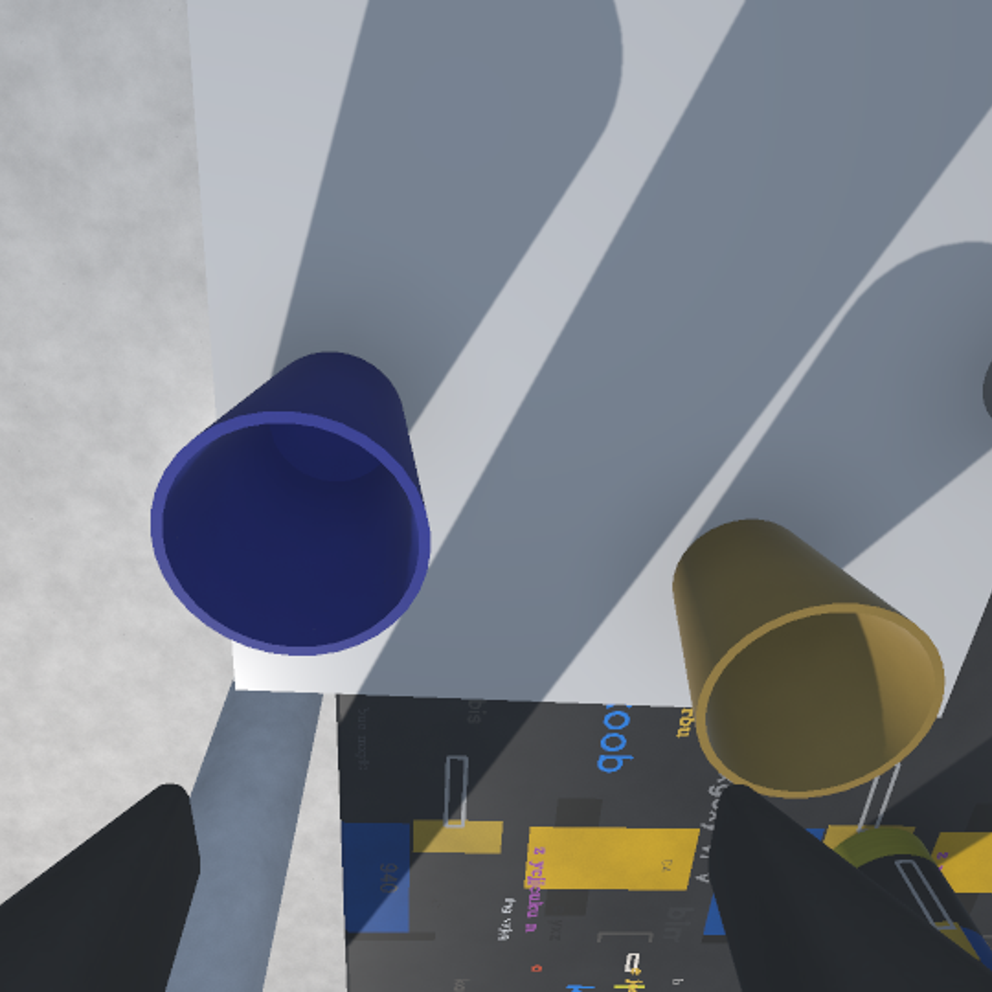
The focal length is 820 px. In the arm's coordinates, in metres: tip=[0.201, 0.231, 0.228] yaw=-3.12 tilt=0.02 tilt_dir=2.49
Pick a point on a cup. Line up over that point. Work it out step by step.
Cup: at (298, 513)
Spot straight below the gripper: (448, 342)
Gap right in the picture: about -0.050 m
Gap up in the picture: about -0.052 m
Picture right, in the arm's axes = (cos(yaw), sin(yaw)) = (cos(-3.12), sin(-3.12)) = (-1.000, -0.022)
Picture up, in the arm's axes = (-sin(yaw), cos(yaw)) = (0.022, -1.000)
Move = gap right * picture right + gap up * picture up = -0.050 * (-1.000, -0.022) + (-0.052) * (0.022, -1.000) = (0.049, 0.053) m
Goal = tip + move = (0.201, 0.231) + (0.049, 0.053) = (0.250, 0.284) m
Length of the move = sqrt(0.049^2 + 0.053^2) = 0.072 m
Lined up to begin with (within 0.02 m)? 0.072 >= 0.02, so no
